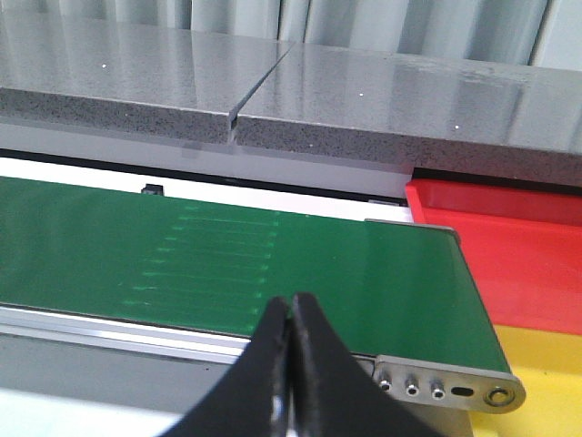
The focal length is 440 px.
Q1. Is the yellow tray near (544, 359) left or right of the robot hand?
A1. right

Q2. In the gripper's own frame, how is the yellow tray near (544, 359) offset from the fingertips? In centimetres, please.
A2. 18.6 centimetres to the right; 14.8 centimetres down; 16.8 centimetres forward

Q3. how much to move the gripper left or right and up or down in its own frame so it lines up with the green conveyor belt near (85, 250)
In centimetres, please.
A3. 14.3 centimetres to the left; 6.6 centimetres down

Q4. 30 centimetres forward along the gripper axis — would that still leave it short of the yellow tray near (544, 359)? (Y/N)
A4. N

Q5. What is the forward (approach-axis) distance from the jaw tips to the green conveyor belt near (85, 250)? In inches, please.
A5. 7.3 inches

